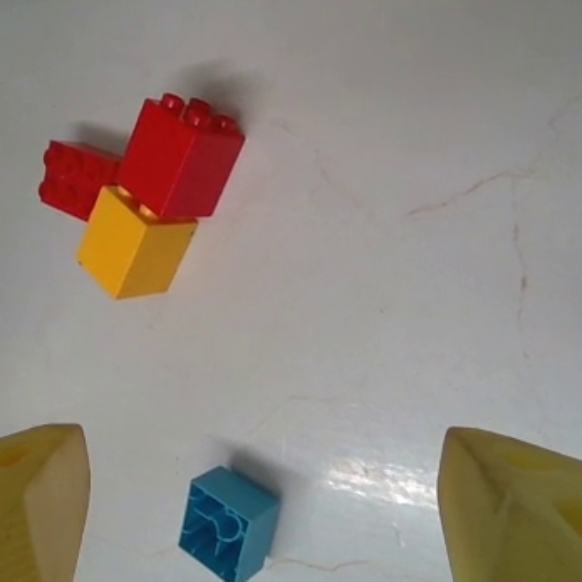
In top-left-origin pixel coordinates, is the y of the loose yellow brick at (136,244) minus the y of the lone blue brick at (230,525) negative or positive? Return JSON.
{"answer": "negative"}
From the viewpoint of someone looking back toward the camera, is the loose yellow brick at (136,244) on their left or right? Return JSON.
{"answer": "right"}
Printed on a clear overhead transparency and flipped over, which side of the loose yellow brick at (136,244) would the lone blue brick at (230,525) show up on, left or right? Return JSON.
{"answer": "left"}
